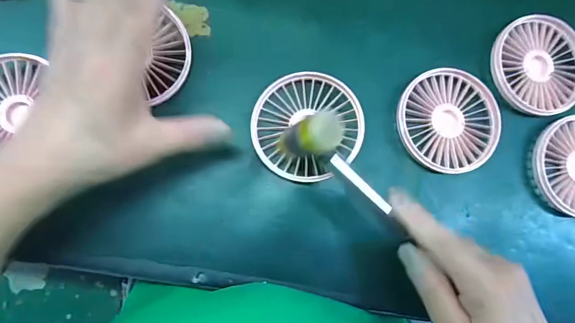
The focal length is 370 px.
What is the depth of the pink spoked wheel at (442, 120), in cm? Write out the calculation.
Edge pixels: (448, 67), (448, 174)
Real size ~ 9.1 cm
Size in the image = 174 - 67 = 107 px
Distance = focal length * real size / size in the image = 370 * 9.1 / 107 = 31.5 cm
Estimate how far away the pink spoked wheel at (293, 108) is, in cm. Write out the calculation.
Edge pixels: (250, 127), (364, 127)
Real size ~ 9.3 cm
Size in the image = 364 - 250 = 114 px
Distance = focal length * real size / size in the image = 370 * 9.3 / 114 = 30.2 cm
